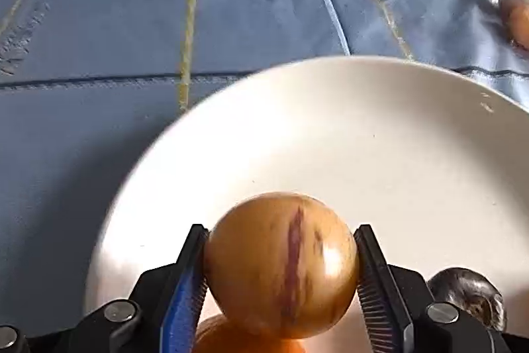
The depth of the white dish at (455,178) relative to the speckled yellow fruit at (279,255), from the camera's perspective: farther.
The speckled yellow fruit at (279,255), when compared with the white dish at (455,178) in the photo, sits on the left.
